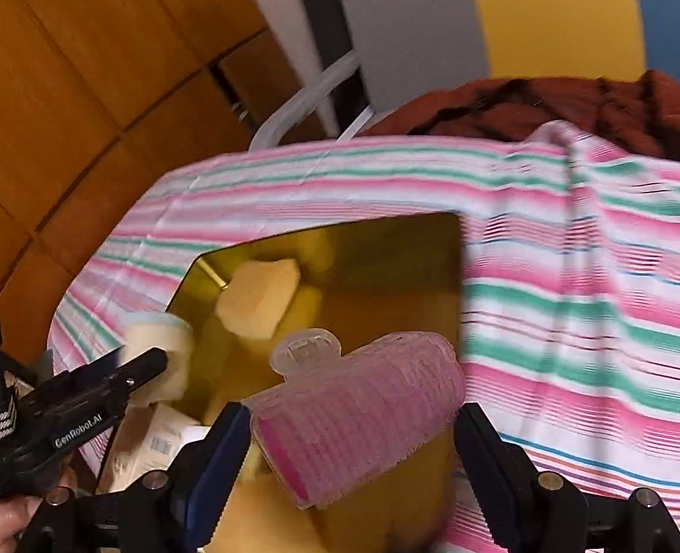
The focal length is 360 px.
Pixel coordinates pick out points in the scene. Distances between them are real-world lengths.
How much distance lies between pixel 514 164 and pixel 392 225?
16.7cm

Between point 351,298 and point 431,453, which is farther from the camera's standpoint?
point 351,298

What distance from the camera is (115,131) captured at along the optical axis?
2.723 ft

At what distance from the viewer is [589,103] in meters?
0.510

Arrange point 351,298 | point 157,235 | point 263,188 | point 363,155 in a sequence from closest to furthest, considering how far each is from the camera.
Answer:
point 351,298
point 363,155
point 263,188
point 157,235

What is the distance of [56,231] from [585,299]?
105.6cm

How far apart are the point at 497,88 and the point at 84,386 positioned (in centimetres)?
66.0

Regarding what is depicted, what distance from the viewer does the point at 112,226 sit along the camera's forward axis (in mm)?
870

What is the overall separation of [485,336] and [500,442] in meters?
0.152

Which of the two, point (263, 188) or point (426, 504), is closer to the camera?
point (426, 504)

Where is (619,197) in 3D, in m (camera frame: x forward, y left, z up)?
(0.247, -0.248, 0.078)

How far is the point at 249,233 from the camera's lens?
442 mm

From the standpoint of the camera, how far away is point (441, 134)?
21.65 inches

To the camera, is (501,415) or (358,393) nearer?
(358,393)

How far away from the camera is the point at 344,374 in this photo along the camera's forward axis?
4.79 inches

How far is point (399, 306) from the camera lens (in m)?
0.276

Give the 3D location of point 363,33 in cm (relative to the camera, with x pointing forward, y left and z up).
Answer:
(82.6, -5.8, 66.9)

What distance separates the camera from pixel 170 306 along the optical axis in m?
0.323

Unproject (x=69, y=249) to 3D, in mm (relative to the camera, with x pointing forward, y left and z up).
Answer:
(765, 718, 90)

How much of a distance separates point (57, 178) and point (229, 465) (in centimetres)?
100.0

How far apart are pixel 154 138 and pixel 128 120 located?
0.108m

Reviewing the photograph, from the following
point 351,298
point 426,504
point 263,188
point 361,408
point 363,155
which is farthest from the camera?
point 263,188

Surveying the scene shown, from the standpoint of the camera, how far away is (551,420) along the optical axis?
6.77 inches
